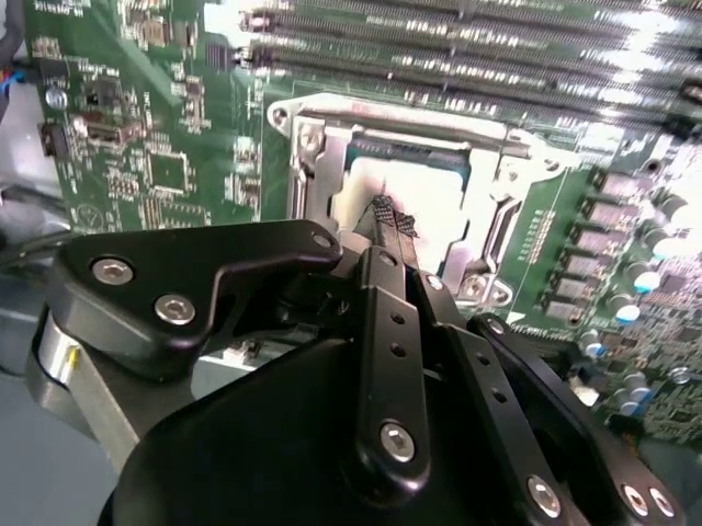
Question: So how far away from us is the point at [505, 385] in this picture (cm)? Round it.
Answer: 9 centimeters, roughly.

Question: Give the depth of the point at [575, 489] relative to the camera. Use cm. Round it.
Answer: It's roughly 8 centimeters from the lens.

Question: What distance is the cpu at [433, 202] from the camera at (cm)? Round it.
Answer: Estimated at 15 centimeters.

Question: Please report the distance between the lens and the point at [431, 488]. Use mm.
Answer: I'd say 66 millimeters.

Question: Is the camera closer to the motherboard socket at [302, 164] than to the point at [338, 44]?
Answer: No.

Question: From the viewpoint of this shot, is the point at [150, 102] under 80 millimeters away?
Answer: No.

